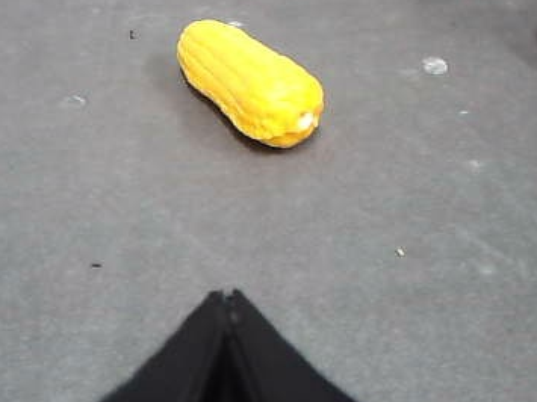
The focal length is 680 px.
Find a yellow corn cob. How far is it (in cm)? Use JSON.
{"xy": [250, 83], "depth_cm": 35.9}
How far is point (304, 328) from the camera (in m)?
0.27
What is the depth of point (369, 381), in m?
0.25
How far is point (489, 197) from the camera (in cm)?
33.5
